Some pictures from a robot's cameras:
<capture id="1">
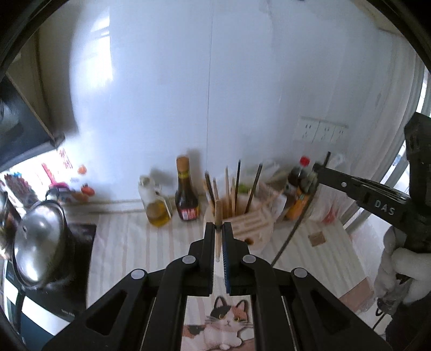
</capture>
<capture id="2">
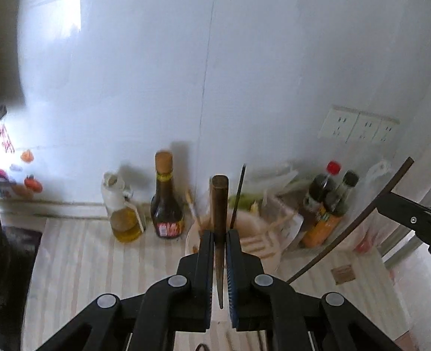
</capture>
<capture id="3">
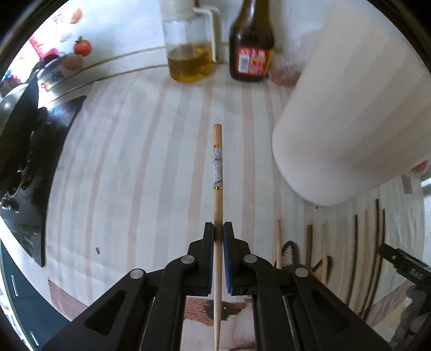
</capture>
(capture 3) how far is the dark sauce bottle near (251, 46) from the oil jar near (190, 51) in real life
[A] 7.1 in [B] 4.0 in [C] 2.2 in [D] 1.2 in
B
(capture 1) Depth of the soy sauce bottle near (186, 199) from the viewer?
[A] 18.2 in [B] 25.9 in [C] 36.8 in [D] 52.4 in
A
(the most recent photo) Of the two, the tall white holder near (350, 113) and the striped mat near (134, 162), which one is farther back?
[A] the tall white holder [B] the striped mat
B
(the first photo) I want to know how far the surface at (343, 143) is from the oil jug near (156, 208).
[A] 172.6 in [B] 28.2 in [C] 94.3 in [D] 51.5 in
B
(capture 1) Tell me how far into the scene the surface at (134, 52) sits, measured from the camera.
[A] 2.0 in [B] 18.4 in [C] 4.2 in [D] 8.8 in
D
